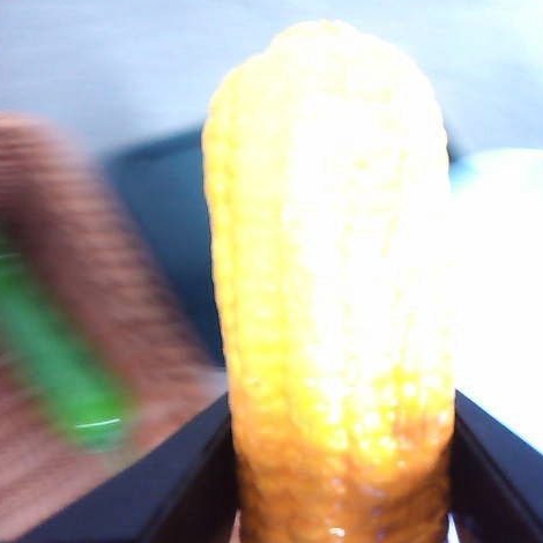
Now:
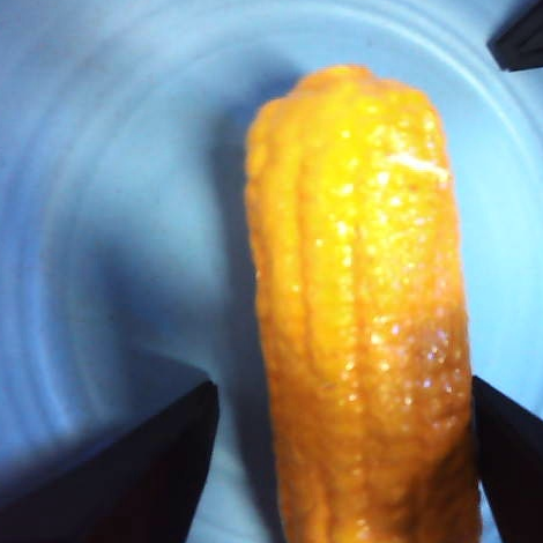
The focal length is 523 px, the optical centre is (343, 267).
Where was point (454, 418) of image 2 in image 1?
moved
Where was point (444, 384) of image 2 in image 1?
moved
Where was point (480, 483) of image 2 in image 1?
on the gripper
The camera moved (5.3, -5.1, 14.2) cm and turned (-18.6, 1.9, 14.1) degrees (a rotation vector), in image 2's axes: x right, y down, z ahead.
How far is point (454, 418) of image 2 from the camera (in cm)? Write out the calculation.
Match in image 1: it moved, so can't triangulate
Depth ≈ 10.5 cm
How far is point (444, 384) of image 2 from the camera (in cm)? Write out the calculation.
Match in image 1: it moved, so can't triangulate
Depth ≈ 10.4 cm
